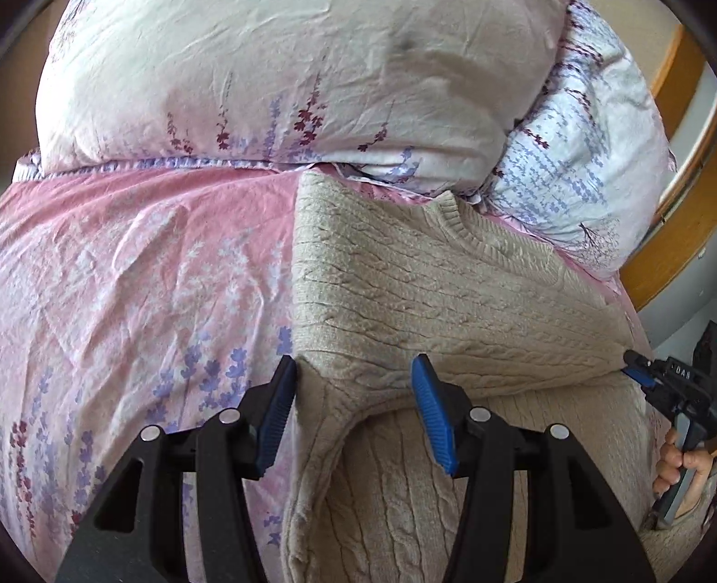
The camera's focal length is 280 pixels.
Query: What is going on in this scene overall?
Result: A beige cable-knit sweater is laid out on a bed with a pink floral sheet and floral pillows. Black gripper jaws with blue pads reach in from the bottom, and a hand at the right holds another black and blue gripping tool near the garment.
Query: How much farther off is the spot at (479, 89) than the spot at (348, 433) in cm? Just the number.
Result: 6.7
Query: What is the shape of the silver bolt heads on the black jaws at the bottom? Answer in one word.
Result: Round
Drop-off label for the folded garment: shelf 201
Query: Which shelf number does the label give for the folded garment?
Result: The label gives shelf 201.
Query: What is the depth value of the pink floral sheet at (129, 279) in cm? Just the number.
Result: 12.5
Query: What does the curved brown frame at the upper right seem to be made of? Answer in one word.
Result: Wood
